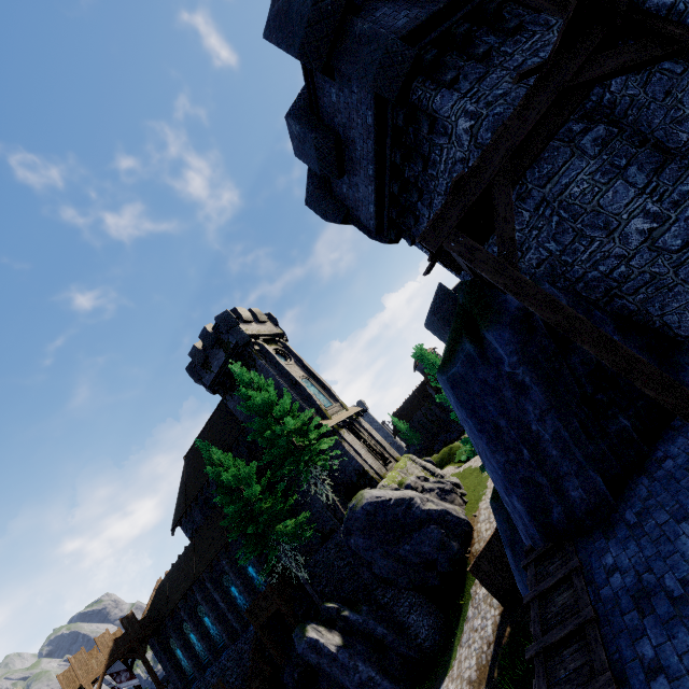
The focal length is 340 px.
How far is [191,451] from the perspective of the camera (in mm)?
38625

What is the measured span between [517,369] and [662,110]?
14.9 ft

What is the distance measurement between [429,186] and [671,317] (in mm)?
5847

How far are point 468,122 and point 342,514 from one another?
21.4 meters

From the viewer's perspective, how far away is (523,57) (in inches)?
277

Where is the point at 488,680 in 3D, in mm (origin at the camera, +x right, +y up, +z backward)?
(5785, -13542, -13867)

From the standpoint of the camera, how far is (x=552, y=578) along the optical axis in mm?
5402

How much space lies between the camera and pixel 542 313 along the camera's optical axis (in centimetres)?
492

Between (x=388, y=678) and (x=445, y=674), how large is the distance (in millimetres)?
3893

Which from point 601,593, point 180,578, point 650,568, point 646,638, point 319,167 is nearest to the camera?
point 646,638

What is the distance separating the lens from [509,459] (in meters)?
6.70

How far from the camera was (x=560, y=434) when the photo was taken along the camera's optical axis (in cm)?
592

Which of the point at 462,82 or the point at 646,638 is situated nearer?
the point at 646,638

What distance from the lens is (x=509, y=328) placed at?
6500 mm

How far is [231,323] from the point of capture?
3084 cm

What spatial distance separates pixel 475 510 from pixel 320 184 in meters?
21.7

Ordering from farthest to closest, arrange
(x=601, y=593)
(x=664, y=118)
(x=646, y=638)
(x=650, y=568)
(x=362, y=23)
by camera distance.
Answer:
(x=362, y=23)
(x=664, y=118)
(x=601, y=593)
(x=650, y=568)
(x=646, y=638)

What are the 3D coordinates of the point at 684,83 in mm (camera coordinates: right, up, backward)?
(4633, 3561, -4699)

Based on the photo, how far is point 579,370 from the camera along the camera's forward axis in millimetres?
6301

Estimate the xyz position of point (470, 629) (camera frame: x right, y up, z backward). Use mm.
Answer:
(6087, -13703, -16578)

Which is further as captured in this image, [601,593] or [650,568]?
[601,593]

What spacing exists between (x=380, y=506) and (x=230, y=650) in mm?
21370

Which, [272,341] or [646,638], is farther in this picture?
[272,341]
